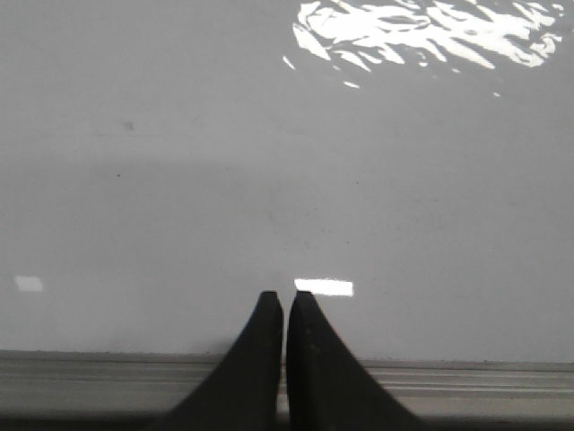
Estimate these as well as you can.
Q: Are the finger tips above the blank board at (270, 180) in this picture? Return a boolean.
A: False.
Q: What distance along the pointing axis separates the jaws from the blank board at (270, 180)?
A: 0.053 metres.
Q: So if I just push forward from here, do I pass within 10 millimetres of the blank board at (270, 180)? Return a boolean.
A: False
